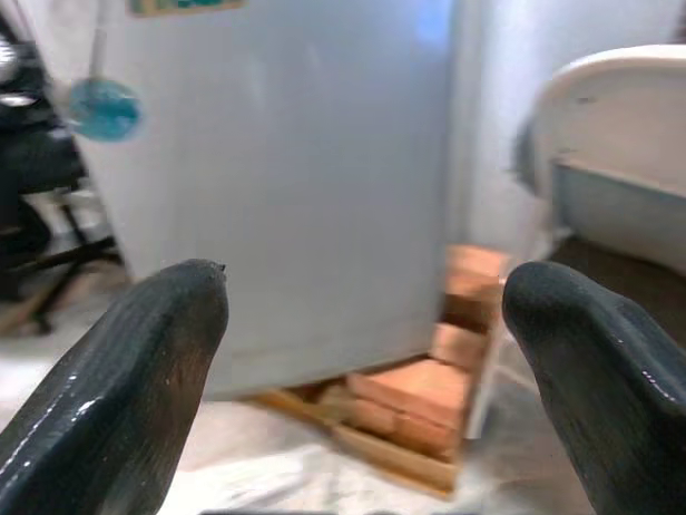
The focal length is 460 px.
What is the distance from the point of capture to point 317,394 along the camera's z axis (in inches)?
38.21

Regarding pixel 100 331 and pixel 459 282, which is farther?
pixel 459 282

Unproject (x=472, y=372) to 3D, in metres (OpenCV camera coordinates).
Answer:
(0.228, 0.203, 0.801)

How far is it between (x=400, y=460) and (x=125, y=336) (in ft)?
2.87

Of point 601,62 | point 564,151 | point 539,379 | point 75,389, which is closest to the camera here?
point 75,389

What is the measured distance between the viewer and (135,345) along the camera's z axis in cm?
6.4

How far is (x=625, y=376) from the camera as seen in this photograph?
0.07 metres

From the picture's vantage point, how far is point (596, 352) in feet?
0.23

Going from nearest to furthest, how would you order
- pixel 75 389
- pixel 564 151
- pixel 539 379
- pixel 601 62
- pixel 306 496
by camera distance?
pixel 75 389 → pixel 539 379 → pixel 601 62 → pixel 564 151 → pixel 306 496

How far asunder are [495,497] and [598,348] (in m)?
0.87

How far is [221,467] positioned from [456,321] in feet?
1.83

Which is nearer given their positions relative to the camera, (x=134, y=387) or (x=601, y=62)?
(x=134, y=387)

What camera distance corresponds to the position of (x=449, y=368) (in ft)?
2.63

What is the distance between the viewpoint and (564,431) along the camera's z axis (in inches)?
3.20

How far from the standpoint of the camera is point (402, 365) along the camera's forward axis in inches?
32.39

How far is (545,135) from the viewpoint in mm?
602

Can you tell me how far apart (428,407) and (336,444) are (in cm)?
21.4

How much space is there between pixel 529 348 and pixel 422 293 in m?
0.70

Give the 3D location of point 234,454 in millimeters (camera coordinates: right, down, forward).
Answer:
(-212, 384, 885)

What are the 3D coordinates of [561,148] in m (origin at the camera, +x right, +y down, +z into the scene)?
(0.286, -0.142, 0.595)

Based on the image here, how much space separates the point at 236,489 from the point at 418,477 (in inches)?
13.14

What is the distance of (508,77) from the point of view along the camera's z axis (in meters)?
0.90

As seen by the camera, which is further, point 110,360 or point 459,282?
point 459,282
